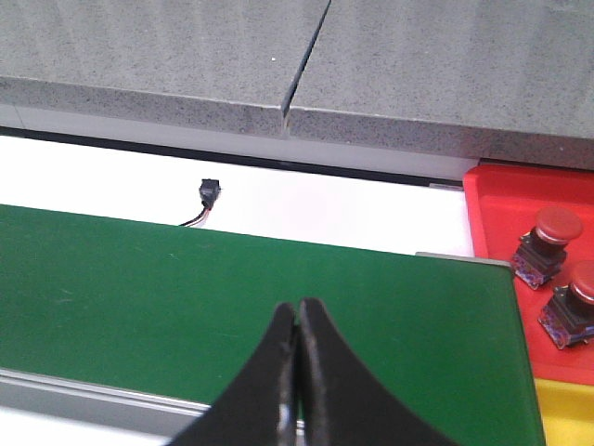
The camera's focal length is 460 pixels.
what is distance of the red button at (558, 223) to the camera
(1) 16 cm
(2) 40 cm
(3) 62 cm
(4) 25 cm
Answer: (2) 40 cm
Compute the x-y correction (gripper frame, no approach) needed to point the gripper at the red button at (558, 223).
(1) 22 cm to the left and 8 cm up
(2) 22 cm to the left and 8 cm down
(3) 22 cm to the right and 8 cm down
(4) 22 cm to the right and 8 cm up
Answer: (3) 22 cm to the right and 8 cm down
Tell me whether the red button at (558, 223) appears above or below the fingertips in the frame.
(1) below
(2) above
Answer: (2) above
